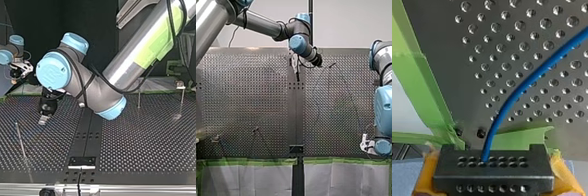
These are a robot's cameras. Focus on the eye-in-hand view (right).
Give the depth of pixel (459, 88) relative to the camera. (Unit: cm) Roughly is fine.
34 centimetres
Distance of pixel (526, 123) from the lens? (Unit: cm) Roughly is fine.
35 centimetres
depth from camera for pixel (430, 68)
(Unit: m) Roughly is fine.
0.33 metres
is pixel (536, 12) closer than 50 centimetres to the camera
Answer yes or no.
yes
